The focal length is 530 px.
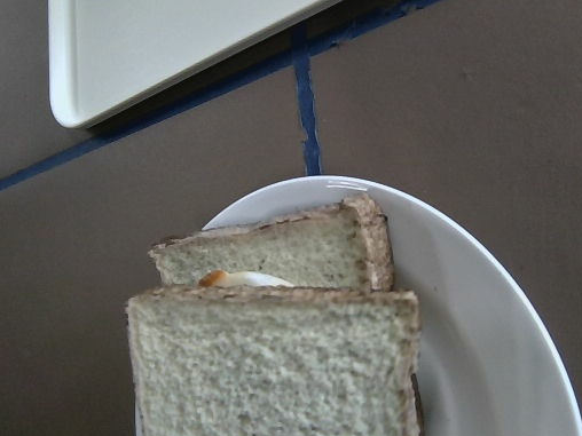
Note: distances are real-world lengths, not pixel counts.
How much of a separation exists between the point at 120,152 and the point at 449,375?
24.5 centimetres

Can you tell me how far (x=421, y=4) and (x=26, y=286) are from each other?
325mm

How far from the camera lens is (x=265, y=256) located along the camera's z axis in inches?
8.27

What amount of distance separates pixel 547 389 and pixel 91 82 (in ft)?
1.09

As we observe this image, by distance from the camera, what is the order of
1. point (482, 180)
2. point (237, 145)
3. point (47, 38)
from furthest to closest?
point (47, 38) → point (237, 145) → point (482, 180)

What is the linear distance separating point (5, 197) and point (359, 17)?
31.7 centimetres

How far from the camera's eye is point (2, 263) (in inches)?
16.13

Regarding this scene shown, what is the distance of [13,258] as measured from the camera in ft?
1.32

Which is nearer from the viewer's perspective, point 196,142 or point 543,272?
point 543,272

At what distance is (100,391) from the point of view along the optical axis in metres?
0.32

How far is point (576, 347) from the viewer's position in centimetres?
18.1

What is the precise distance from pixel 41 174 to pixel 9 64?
0.12 meters

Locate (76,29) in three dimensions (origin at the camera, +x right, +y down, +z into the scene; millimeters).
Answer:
(-156, -137, 389)

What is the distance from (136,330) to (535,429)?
13.6 centimetres

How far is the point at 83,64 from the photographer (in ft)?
1.24

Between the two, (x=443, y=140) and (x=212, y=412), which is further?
(x=443, y=140)

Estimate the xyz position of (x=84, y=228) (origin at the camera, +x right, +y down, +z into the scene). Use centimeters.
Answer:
(-13.6, 0.7, 35.5)

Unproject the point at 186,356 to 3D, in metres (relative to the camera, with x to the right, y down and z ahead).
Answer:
(-0.035, 0.046, 0.179)

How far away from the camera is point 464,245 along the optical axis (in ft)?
0.59

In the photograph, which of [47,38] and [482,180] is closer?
[482,180]

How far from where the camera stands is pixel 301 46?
0.876ft

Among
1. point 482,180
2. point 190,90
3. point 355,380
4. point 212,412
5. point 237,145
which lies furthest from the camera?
point 190,90

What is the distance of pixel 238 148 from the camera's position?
0.931ft
